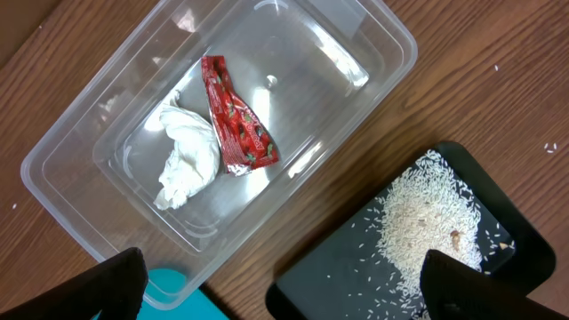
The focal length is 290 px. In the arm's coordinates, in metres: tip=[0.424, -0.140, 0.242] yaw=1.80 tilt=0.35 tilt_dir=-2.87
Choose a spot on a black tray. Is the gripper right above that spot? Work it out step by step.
Black tray: pixel (315, 292)
Where the gripper would land: (285, 186)
Offset right in the picture ≈ 0.037 m
Offset up in the picture ≈ -0.148 m
Picture right, in the arm's axes = (cos(yaw), sin(yaw)) = (cos(1.80), sin(1.80)) = (-0.227, 0.974)
Picture up, in the arm's axes = (-sin(yaw), cos(yaw)) = (-0.974, -0.227)
Move = offset right * picture right + offset up * picture up = 0.037 * (-0.227, 0.974) + (-0.148) * (-0.974, -0.227) = (0.136, 0.070) m
Goal = tip + move = (0.424, -0.140) + (0.136, 0.070) = (0.560, -0.070) m
Length of the move = sqrt(0.136^2 + 0.070^2) = 0.153 m
Lined up (within 0.02 m)? 0.153 >= 0.02, so no
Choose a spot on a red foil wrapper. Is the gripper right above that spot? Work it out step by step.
Red foil wrapper: pixel (247, 145)
Where the gripper would land: (285, 186)
Offset right in the picture ≈ -0.042 m
Offset up in the picture ≈ 0.033 m
Picture right, in the arm's axes = (cos(yaw), sin(yaw)) = (cos(1.80), sin(1.80)) = (-0.227, 0.974)
Picture up, in the arm's axes = (-sin(yaw), cos(yaw)) = (-0.974, -0.227)
Move = offset right * picture right + offset up * picture up = -0.042 * (-0.227, 0.974) + 0.033 * (-0.974, -0.227) = (-0.023, -0.048) m
Goal = tip + move = (0.424, -0.140) + (-0.023, -0.048) = (0.401, -0.188) m
Length of the move = sqrt((-0.023)^2 + (-0.048)^2) = 0.053 m
Lined up (within 0.02 m)? 0.053 >= 0.02, so no
